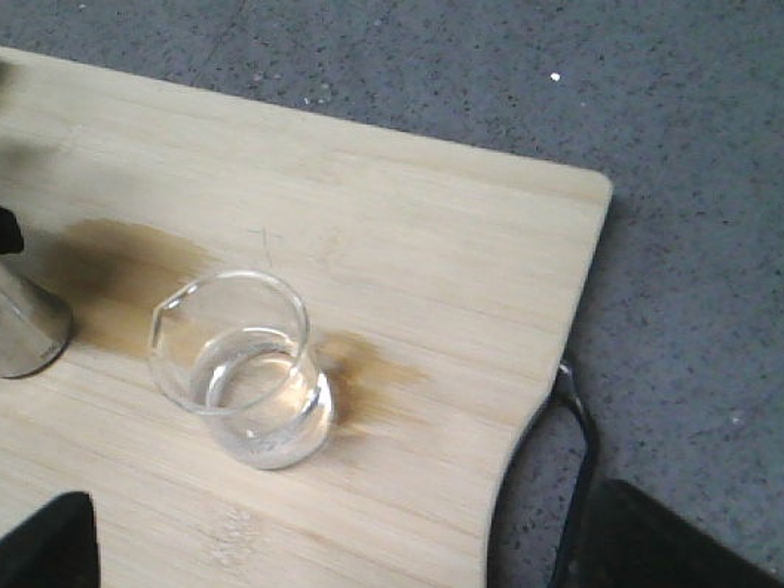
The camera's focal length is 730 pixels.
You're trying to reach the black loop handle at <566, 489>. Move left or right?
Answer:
right
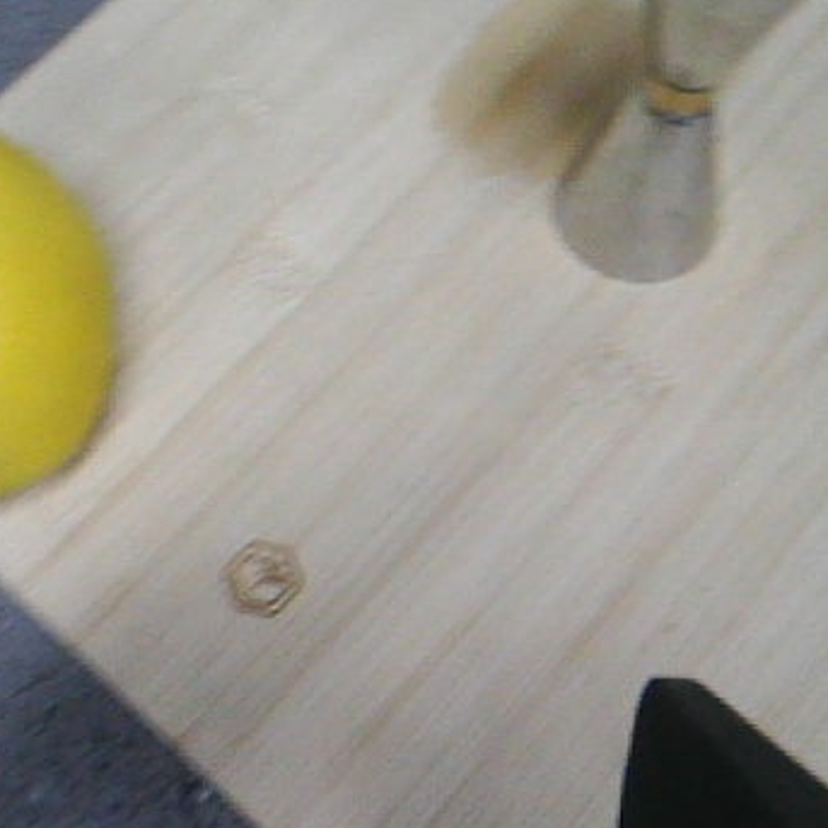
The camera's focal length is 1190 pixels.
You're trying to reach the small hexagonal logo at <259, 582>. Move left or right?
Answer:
left
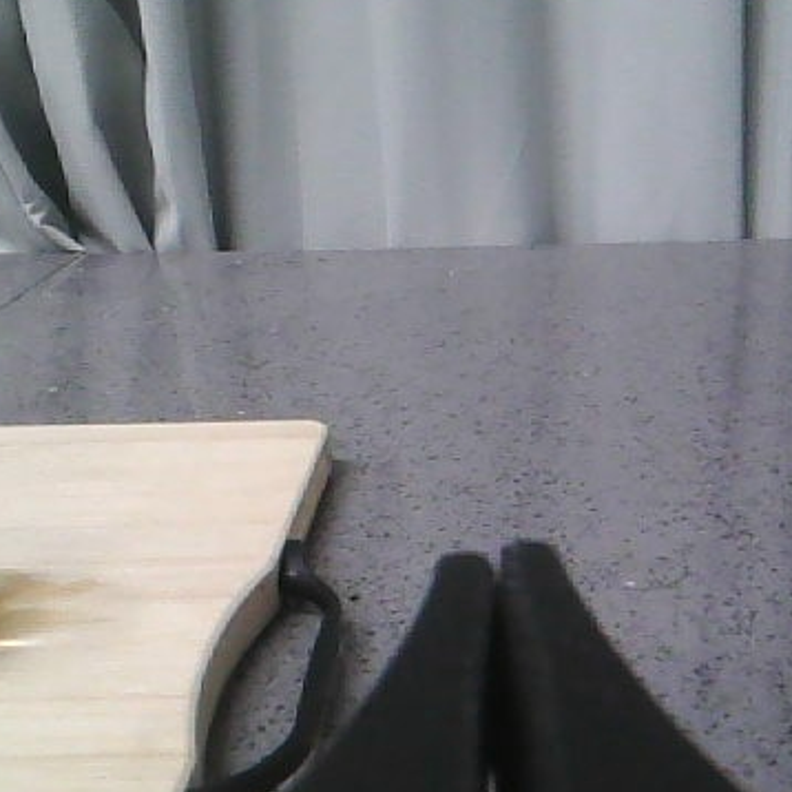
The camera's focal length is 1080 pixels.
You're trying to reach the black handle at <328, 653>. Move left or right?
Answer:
left
